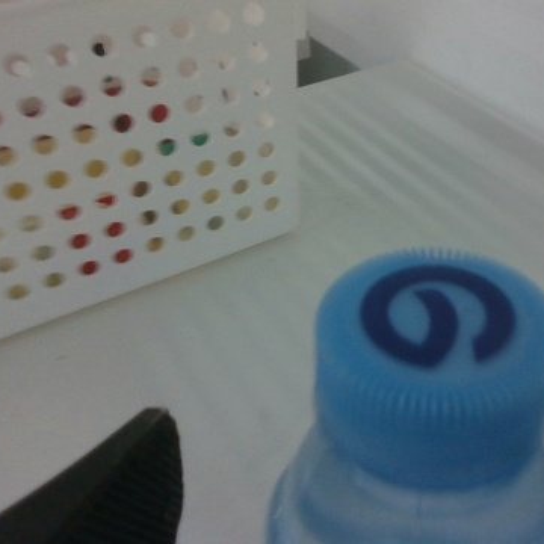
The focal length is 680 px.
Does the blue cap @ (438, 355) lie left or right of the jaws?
Right.

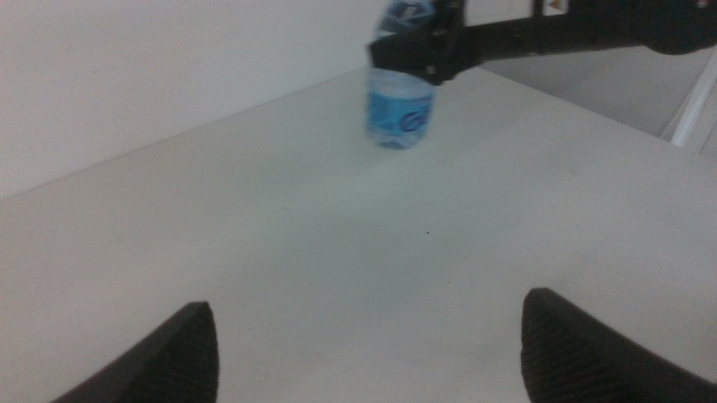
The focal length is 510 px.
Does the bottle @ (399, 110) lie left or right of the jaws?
Right.

